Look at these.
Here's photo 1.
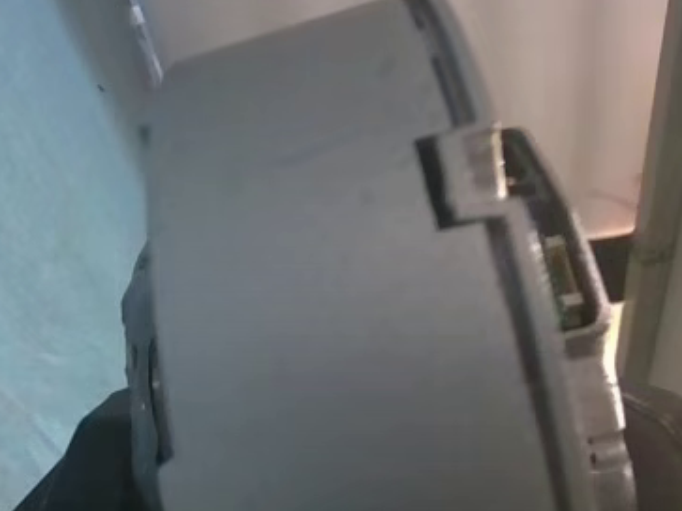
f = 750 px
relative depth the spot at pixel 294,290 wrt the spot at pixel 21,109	-215 mm
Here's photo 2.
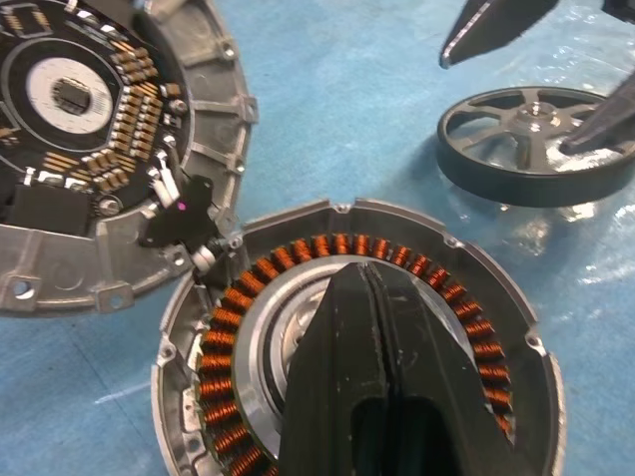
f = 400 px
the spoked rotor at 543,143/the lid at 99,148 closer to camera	the lid
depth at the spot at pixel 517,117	178 mm
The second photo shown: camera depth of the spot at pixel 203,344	96 mm
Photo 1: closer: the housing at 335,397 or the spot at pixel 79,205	the housing at 335,397
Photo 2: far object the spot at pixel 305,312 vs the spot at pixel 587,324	the spot at pixel 587,324
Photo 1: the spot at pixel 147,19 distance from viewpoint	605 mm
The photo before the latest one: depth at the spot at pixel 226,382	61 mm
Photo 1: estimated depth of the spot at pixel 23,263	234 mm
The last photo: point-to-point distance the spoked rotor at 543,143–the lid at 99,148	159 mm
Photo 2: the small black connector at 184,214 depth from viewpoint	96 mm
